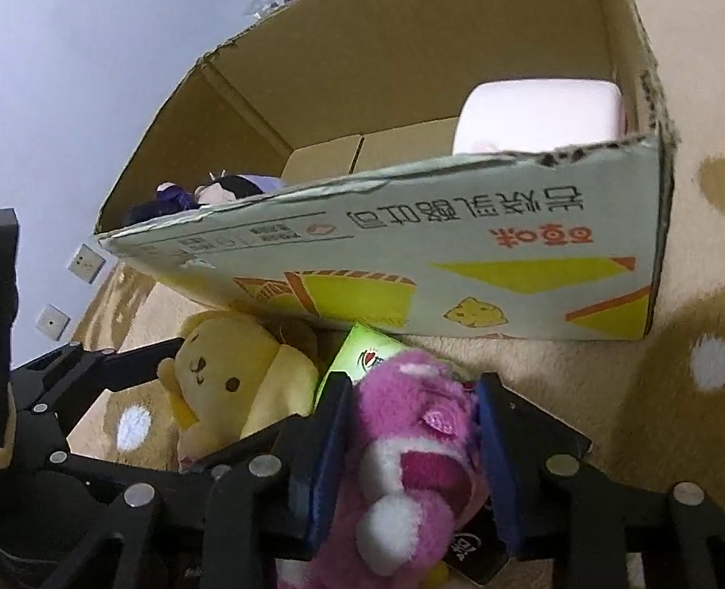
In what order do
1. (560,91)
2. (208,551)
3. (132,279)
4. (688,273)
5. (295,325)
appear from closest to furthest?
1. (208,551)
2. (560,91)
3. (688,273)
4. (295,325)
5. (132,279)

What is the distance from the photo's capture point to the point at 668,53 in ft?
0.632

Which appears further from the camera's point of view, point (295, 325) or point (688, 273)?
point (295, 325)

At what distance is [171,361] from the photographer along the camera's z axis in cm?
20.4

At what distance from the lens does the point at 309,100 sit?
0.261m

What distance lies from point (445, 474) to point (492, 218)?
6.2 centimetres

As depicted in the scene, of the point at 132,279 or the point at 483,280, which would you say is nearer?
the point at 483,280

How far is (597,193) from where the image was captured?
7.6 cm

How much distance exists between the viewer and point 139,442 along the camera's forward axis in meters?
0.260

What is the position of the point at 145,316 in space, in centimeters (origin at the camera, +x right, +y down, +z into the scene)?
(-19.3, 2.1, 34.6)

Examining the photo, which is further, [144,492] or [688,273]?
[688,273]

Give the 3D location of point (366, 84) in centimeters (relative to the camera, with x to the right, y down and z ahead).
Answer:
(0.0, -12.6, 23.6)

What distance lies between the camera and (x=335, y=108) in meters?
0.263

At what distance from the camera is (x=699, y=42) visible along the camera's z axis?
18.3 cm

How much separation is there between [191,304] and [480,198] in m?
0.272

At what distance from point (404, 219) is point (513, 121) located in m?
0.048

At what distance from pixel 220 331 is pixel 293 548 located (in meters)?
0.142

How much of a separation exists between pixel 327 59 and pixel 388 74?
38 millimetres

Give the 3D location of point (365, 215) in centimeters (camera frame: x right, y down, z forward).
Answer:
(0.1, -2.0, 10.5)

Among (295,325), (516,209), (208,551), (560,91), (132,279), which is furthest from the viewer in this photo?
(132,279)

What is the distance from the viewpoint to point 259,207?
0.113m

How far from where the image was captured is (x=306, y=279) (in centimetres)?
15.9

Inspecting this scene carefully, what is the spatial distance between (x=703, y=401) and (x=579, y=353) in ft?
0.180
